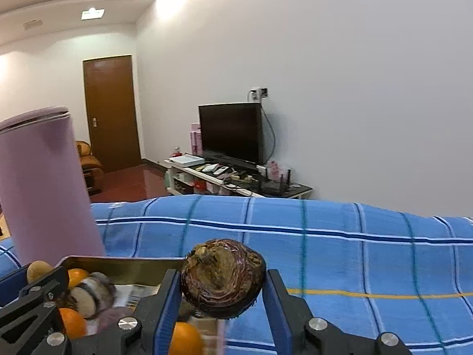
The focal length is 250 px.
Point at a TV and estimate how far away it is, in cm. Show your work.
Position in the image: (232, 127)
Edges: (229, 103), (233, 164)
Apparent span = sqrt((233 - 229)^2 + (164 - 103)^2) = 61 px
Actual span: about 48.8 cm
Depth = focal length * actual span / apparent span = 250 * 48.8 / 61 = 200.0 cm
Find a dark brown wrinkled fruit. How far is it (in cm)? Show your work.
Position in the image: (222, 273)
Edges: (186, 256), (256, 297)
Apparent span = sqrt((256 - 186)^2 + (297 - 256)^2) = 81 px
Actual span: about 3.7 cm
Depth = focal length * actual span / apparent span = 250 * 3.7 / 81 = 11.4 cm
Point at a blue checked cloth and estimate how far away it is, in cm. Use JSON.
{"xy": [371, 270], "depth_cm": 26.7}
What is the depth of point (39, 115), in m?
0.210
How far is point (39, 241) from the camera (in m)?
0.249
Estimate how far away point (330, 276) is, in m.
0.275
